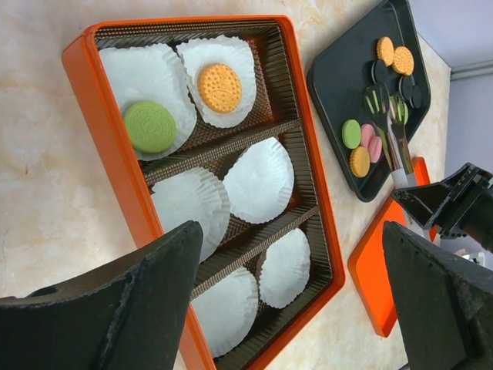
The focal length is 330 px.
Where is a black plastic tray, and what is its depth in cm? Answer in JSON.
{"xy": [340, 69], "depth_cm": 49.8}
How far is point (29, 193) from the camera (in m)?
0.231
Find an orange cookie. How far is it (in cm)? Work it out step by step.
Location: (220, 88)
Edge pixels: (219, 64), (219, 112)
Apparent size = 112 - 64 = 48 px
Real size ~ 4.8 cm
Depth = focal length * real size / apparent size = 330 * 4.8 / 48 = 33.0 cm
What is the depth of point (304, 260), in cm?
42.7
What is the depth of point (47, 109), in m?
0.237
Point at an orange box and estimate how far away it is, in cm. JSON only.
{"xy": [82, 62], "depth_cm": 21.7}
